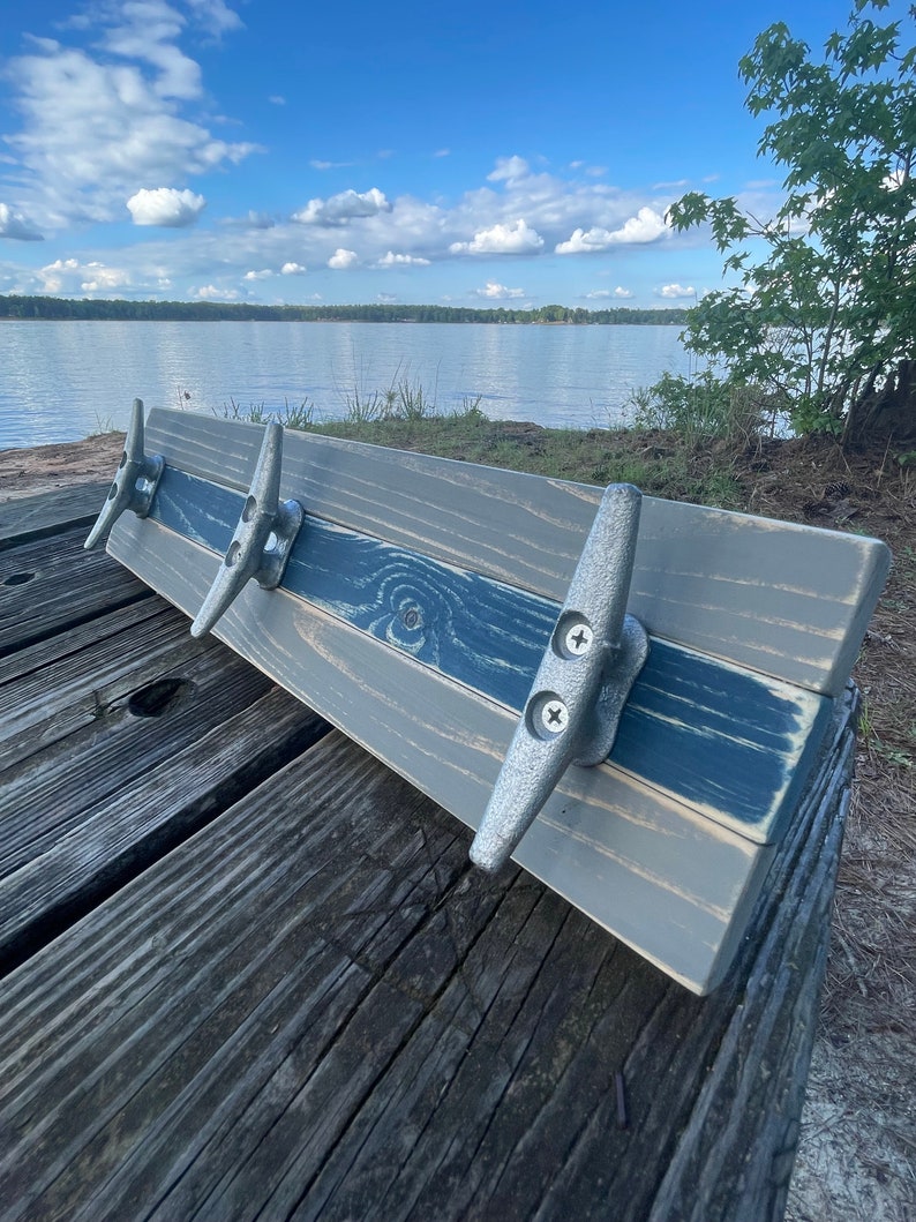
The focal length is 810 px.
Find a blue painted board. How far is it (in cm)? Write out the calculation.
Pixel: (507, 643)
Opposite edges: (160, 492), (805, 774)
Span in the image = √((805 − 160)² + (774 − 492)²) = 704 px
Actual span ≈ 47.1 cm
Depth = focal length × actual span / span in the image = 810 × 47.1 / 704 = 54.2 cm
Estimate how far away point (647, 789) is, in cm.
46.1
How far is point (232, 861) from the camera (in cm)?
55.1
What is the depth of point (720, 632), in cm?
44.8
